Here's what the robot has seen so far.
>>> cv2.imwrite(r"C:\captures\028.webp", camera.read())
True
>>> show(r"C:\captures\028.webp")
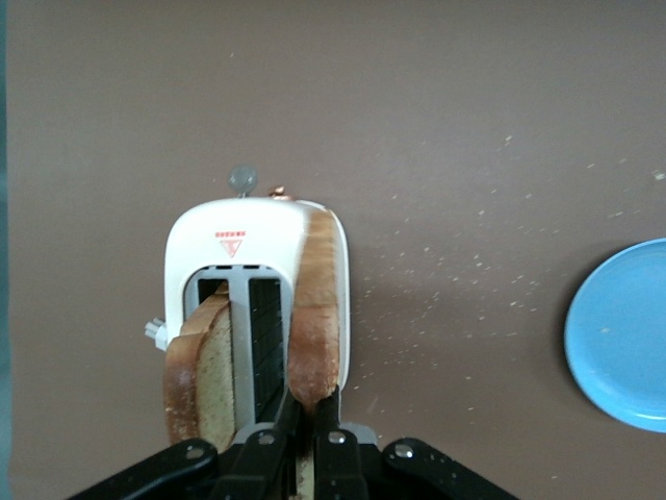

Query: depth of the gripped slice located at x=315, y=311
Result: About 15.2 cm
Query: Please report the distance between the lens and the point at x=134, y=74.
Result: About 46.9 cm
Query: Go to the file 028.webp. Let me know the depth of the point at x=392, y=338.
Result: About 45.8 cm
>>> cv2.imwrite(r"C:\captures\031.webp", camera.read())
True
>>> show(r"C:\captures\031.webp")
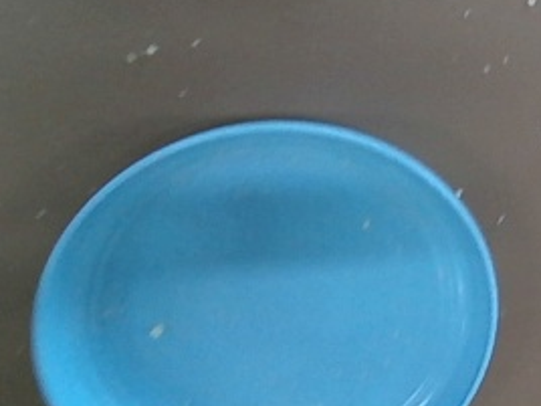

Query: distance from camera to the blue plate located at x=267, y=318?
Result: About 35.7 cm
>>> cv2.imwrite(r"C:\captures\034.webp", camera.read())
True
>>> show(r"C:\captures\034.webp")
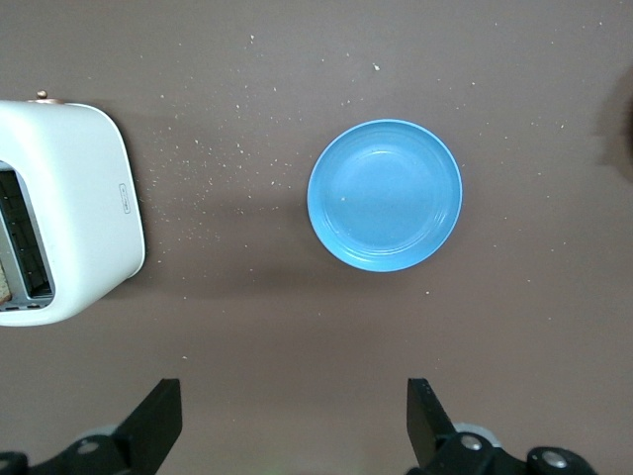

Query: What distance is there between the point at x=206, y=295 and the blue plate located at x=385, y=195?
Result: About 29.3 cm
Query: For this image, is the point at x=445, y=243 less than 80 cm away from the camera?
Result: Yes
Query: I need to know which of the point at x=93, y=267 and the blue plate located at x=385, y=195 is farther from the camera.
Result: The blue plate located at x=385, y=195
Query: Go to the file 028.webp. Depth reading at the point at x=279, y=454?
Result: About 11.0 cm
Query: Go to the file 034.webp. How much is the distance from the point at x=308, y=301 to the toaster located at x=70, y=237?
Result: About 30.8 cm
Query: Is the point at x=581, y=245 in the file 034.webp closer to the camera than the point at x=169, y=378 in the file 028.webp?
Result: No
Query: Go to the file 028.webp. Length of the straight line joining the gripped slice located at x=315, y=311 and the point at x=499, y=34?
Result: About 40.5 cm
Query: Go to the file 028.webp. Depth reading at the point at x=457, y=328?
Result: About 44.8 cm
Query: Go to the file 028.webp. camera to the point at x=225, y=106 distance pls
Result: About 46.0 cm
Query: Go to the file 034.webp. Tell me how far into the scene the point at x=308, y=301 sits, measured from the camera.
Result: About 56.0 cm
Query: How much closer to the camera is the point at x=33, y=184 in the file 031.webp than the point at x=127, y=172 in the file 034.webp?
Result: 15.0 cm
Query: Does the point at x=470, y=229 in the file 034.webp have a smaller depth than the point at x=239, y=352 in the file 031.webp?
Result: No
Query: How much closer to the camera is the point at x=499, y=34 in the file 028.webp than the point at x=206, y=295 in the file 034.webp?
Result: 14.2 cm
